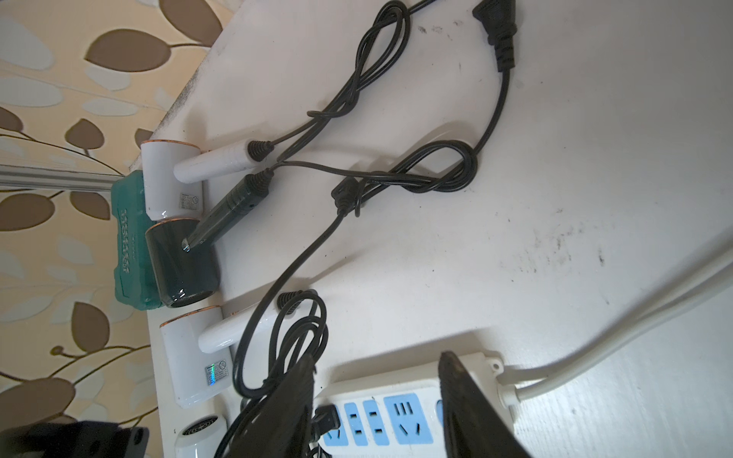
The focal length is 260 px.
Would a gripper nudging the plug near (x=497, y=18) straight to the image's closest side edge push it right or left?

right

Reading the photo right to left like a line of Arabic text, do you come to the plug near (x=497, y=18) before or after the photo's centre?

before

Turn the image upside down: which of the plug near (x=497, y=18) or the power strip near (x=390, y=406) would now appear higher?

the power strip

